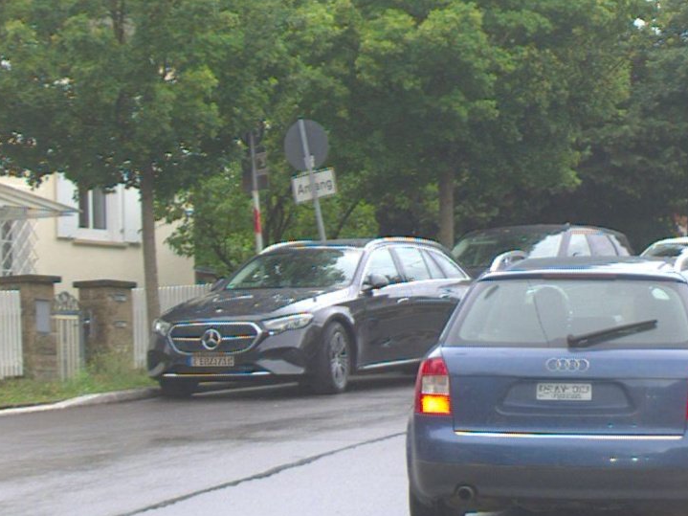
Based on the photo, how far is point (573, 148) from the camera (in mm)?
41907

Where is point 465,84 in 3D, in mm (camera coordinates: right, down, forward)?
(1494, -2122, 40451)

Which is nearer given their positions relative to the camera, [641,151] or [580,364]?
[580,364]

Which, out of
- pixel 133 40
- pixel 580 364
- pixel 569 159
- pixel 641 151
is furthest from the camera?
pixel 641 151

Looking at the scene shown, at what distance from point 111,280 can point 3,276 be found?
3.57 metres

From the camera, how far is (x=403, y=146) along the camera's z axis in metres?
39.7

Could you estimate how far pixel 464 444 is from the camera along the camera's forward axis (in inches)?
592

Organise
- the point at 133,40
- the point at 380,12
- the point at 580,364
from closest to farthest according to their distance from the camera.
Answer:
the point at 580,364, the point at 133,40, the point at 380,12

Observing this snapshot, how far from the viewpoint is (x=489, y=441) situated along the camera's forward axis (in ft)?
49.3

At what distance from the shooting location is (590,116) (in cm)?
4157

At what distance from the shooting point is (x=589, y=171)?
42.2m

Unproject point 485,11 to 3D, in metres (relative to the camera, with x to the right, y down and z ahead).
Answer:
(1.67, -2.88, 38.71)

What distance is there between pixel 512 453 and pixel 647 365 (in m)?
0.73

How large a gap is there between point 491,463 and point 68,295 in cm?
2435

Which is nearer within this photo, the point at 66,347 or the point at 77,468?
the point at 77,468

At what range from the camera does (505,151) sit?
41000mm

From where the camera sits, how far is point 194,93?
3281 centimetres

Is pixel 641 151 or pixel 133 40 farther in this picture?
pixel 641 151

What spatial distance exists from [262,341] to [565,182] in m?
12.1

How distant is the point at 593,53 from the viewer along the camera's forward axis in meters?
40.5

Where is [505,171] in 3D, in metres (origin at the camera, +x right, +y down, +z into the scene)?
(2.05, -1.09, 41.74)

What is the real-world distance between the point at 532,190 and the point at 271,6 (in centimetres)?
917

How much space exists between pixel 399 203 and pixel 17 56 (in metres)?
13.1
